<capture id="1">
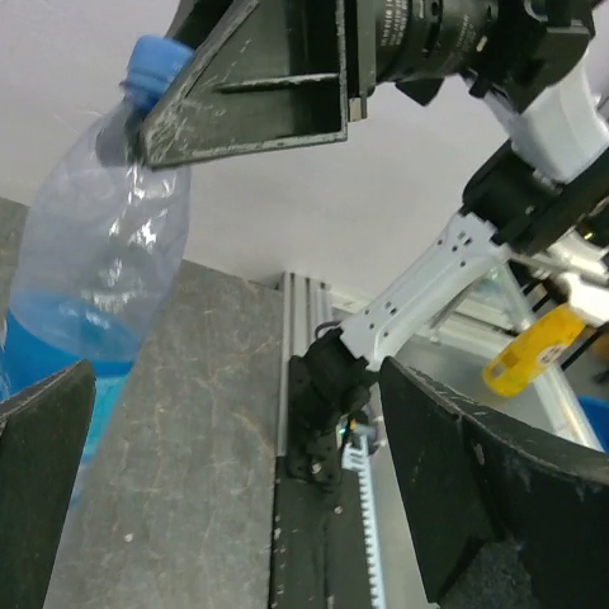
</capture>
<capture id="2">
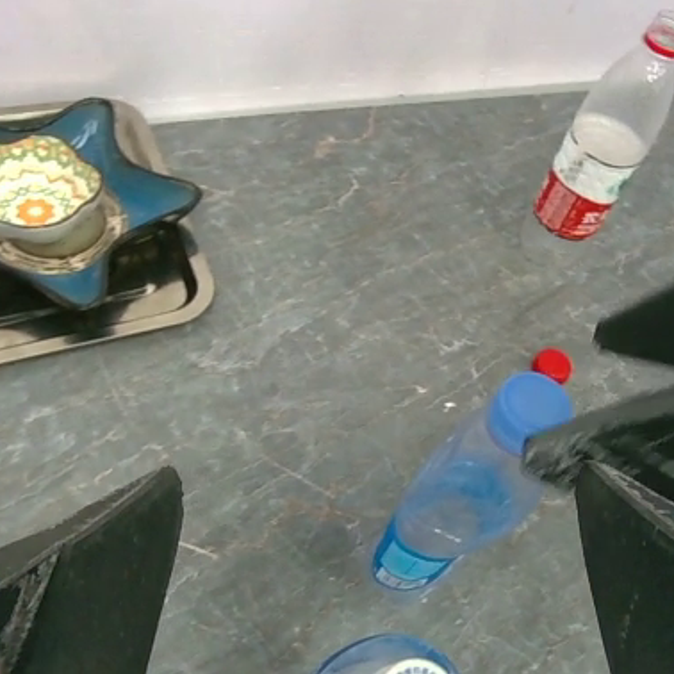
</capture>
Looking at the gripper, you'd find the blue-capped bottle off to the right in this shot.
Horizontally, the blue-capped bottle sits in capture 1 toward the left.
